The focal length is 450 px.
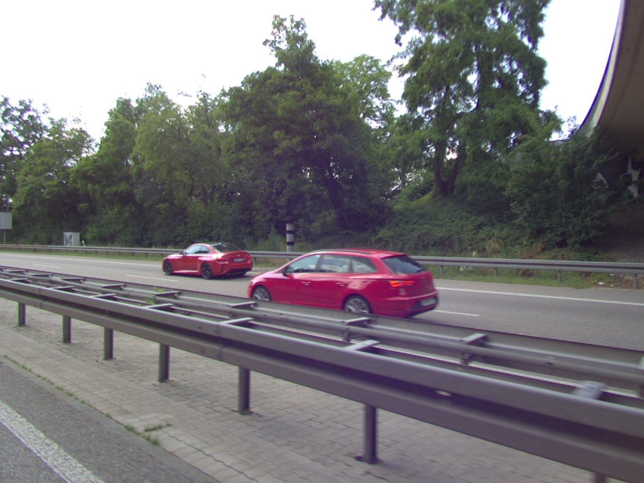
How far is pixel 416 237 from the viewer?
2181 cm

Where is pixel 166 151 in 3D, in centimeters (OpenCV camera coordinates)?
(-965, -542, 2785)

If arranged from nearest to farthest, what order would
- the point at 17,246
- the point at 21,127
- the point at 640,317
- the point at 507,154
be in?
the point at 640,317, the point at 507,154, the point at 17,246, the point at 21,127

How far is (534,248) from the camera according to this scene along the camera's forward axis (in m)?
18.7

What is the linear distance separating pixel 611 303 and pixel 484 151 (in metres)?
11.7

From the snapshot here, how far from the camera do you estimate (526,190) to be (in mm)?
18521

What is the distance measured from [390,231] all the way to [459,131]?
5.79m

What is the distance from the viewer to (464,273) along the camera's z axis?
7.23 meters

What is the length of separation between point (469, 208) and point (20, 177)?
160 feet

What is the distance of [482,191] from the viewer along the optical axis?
68.3 feet

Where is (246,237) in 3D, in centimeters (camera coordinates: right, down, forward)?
(-484, -26, 2915)

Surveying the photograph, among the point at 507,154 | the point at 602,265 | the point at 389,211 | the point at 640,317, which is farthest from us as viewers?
the point at 389,211

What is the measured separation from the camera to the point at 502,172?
744 inches

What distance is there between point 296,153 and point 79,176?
980 inches

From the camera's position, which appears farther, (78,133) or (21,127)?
(21,127)

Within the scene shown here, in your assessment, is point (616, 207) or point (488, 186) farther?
point (488, 186)

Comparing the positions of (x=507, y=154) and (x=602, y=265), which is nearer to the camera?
(x=602, y=265)

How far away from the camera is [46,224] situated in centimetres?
5201

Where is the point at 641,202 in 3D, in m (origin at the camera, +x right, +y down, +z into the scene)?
(11.52, -1.36, 16.62)

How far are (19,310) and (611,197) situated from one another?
62.6ft

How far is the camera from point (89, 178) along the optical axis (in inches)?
1467

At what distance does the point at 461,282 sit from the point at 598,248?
44.2 feet

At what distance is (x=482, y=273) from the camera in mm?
7188
